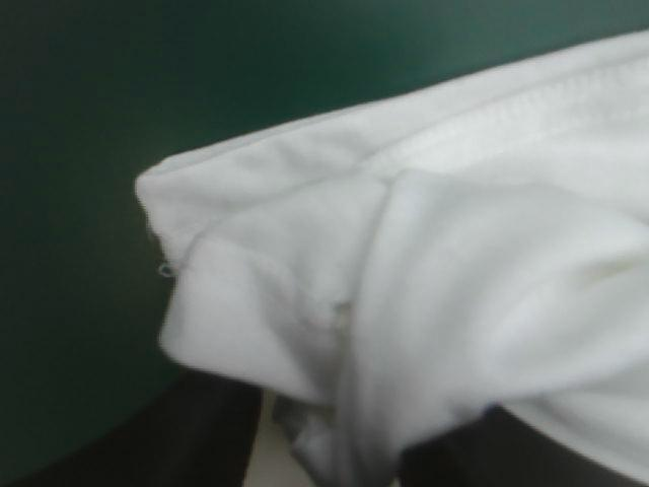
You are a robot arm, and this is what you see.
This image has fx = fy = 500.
left shift needed to align gripper with the cloth @ x=487, y=255? Reply YES or NO.
Answer:
NO
wrist camera vertical offset from the gripper's centerline to the cloth @ x=487, y=255
Measure in m.
Answer:
up by 0.025
What's the depth of the cloth @ x=487, y=255 in this frame? Measure in m. Digits only.
Answer:
0.112
